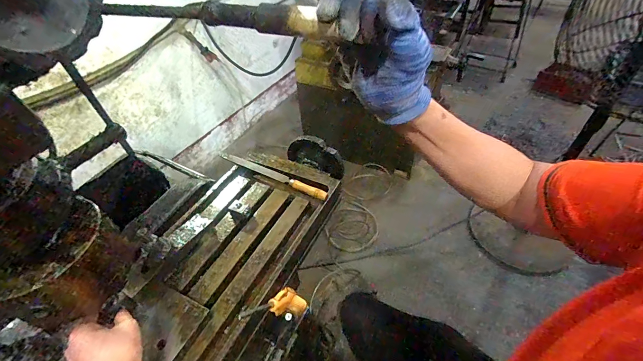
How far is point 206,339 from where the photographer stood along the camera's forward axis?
17.12 inches

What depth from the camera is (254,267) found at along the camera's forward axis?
1.687 feet

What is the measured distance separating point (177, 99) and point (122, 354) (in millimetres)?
1683

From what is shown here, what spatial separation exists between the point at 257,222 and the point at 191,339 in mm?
217

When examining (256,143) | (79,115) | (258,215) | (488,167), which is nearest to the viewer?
(488,167)

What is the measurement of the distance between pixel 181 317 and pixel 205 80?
1743 millimetres

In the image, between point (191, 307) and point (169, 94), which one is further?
point (169, 94)

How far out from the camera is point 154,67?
1588 millimetres

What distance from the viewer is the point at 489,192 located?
35.6cm

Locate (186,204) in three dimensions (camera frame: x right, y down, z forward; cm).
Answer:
(-27.3, 4.9, 62.2)

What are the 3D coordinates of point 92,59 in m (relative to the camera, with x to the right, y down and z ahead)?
(-1.014, -0.537, 1.364)

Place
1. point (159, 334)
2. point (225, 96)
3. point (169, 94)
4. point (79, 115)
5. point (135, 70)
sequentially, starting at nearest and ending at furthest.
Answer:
point (159, 334)
point (79, 115)
point (135, 70)
point (169, 94)
point (225, 96)

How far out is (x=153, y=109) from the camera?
1649 mm

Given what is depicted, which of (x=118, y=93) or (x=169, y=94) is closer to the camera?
(x=118, y=93)

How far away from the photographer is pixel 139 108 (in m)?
1.572

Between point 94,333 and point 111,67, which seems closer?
point 94,333

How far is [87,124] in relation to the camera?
1386 millimetres

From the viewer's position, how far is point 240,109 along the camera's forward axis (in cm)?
222.9

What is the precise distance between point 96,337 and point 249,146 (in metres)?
2.124

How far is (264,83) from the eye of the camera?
2342mm

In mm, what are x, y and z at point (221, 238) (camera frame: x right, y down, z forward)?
(-182, 106, 560)

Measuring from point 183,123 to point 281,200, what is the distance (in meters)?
1.522

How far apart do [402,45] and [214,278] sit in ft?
1.470
